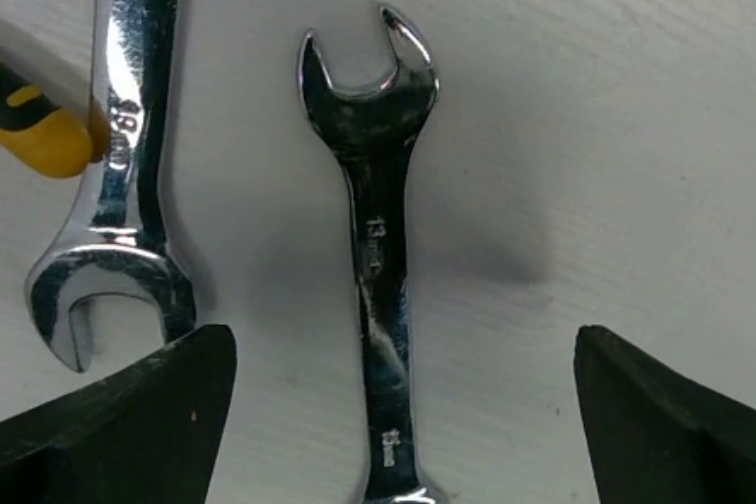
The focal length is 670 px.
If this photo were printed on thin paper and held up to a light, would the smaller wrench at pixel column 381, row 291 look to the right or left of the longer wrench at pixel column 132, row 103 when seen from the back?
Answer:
left
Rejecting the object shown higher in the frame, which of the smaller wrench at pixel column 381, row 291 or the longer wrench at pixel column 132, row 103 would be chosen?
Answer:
the smaller wrench
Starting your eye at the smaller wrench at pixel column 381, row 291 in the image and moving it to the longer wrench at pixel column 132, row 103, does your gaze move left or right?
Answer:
left
